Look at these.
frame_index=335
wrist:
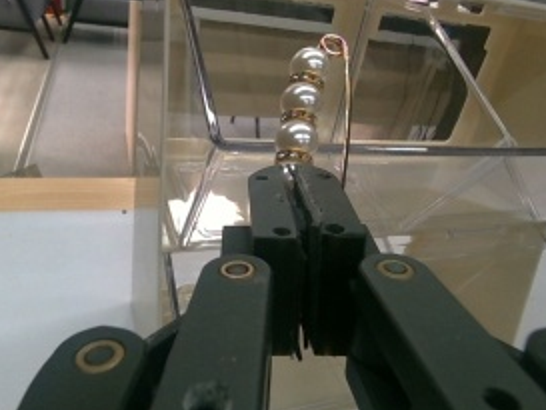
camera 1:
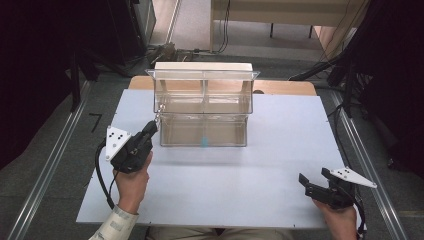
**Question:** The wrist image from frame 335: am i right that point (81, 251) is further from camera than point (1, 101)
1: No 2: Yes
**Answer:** 1

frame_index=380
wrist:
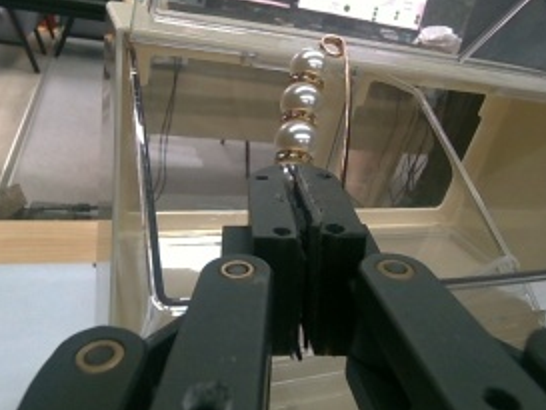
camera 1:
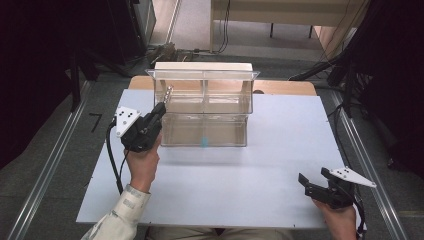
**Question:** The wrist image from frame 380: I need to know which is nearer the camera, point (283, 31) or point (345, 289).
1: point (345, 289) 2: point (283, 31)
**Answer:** 1

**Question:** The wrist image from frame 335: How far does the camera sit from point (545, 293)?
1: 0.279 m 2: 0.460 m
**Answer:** 1

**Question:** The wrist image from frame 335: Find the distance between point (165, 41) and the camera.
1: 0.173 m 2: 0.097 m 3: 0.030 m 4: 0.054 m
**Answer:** 1

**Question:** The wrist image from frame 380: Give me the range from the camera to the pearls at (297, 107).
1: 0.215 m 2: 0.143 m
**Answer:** 2

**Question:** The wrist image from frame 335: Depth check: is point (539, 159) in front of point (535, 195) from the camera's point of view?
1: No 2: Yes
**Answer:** 2

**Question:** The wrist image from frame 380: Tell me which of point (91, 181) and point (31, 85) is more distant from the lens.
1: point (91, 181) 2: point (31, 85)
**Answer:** 2

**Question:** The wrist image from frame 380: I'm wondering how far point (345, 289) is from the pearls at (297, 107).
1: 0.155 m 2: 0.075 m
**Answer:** 2

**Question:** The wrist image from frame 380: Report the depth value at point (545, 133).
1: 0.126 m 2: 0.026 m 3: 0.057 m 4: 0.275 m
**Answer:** 4

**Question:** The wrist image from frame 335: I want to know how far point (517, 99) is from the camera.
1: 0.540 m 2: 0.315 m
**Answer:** 2

